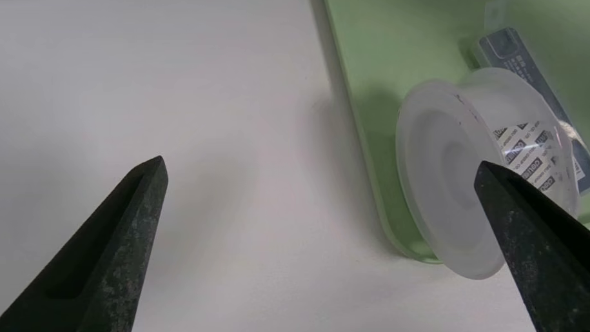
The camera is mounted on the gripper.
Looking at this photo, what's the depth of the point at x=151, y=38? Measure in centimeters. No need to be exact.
The depth is 28 cm.
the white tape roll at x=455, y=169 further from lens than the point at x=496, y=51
no
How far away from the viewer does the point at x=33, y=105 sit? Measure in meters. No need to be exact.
Approximately 0.26 m.
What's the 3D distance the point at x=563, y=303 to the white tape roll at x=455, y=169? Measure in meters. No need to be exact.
Just about 0.15 m.
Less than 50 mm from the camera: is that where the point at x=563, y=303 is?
no
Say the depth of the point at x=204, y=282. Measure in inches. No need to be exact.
Its depth is about 10 in.
